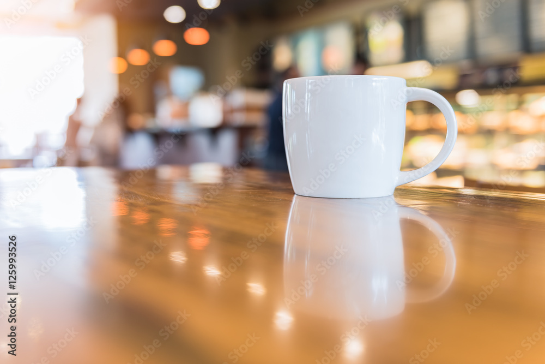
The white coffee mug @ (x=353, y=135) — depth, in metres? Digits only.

0.485

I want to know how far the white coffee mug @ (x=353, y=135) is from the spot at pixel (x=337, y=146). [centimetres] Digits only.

1.4

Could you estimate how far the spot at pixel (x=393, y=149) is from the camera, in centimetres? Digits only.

50.0

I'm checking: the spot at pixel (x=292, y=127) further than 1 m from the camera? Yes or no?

No

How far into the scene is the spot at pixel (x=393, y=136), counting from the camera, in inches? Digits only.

19.6

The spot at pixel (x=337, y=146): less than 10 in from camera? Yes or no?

No

